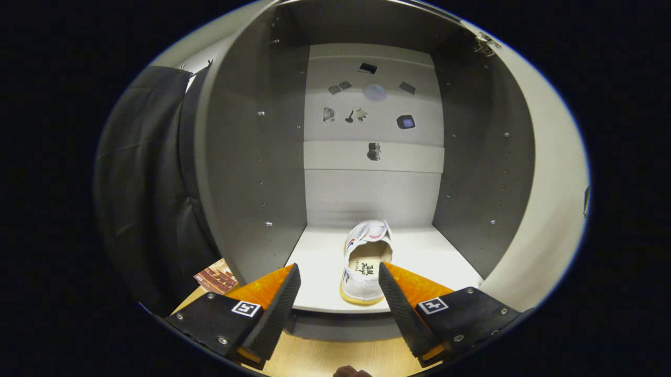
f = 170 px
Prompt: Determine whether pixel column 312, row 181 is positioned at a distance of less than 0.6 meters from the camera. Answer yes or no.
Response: Yes

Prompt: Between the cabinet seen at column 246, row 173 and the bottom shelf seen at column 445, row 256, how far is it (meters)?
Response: Approximately 0.371 meters

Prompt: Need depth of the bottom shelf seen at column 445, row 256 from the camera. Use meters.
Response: Approximately 0.274 meters

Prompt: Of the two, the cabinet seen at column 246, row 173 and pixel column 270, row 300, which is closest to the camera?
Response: Pixel column 270, row 300

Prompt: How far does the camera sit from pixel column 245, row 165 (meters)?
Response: Approximately 0.162 meters

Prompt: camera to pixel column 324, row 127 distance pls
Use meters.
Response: Approximately 0.369 meters

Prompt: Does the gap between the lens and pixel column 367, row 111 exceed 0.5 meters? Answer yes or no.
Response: No

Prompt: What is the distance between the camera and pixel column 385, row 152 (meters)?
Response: Approximately 0.374 meters

